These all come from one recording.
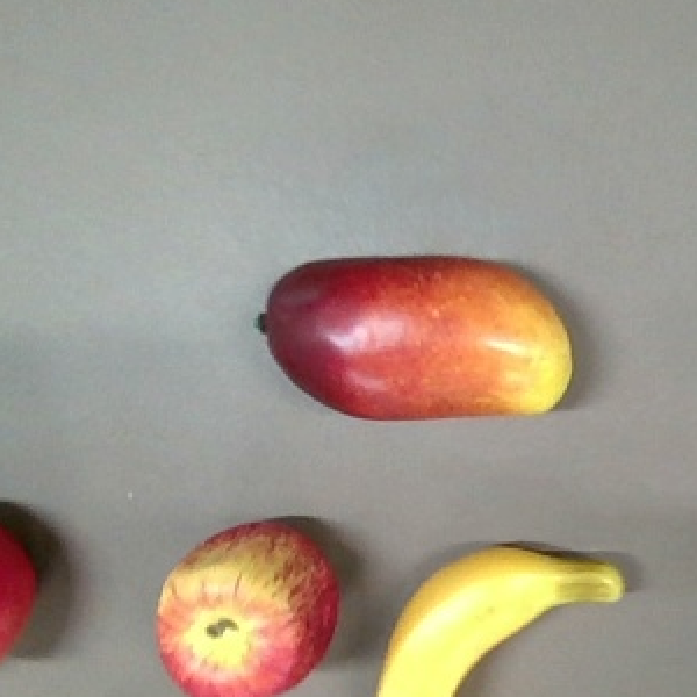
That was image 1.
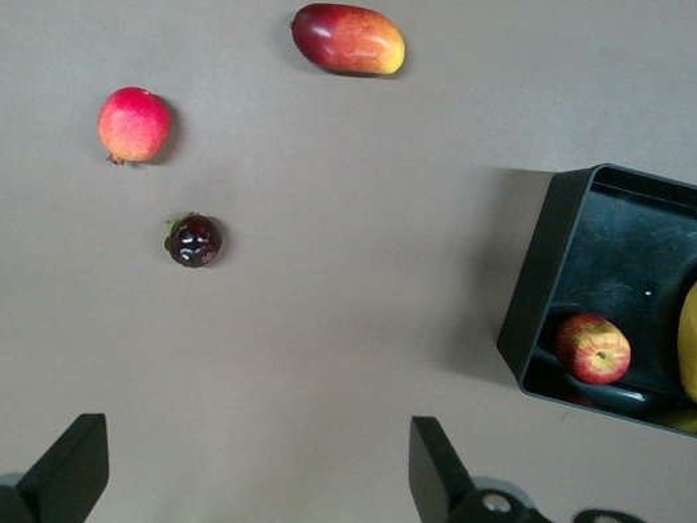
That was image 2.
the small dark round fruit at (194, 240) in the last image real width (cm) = 5.7
